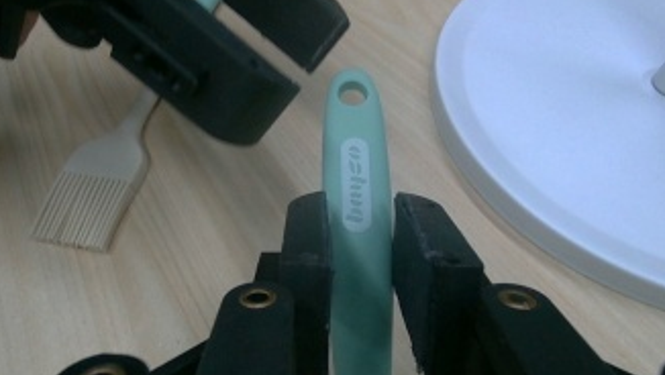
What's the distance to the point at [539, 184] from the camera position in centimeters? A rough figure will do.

approx. 17cm

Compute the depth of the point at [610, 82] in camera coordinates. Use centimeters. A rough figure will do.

approx. 20cm

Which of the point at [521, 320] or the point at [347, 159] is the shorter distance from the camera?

the point at [521, 320]

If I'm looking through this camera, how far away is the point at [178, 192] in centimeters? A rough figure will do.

approx. 18cm

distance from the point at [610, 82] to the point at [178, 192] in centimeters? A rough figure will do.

approx. 19cm

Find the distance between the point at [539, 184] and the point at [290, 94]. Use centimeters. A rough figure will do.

approx. 11cm

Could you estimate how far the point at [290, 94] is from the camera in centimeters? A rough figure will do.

approx. 10cm

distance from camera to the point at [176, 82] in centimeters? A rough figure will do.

approx. 10cm

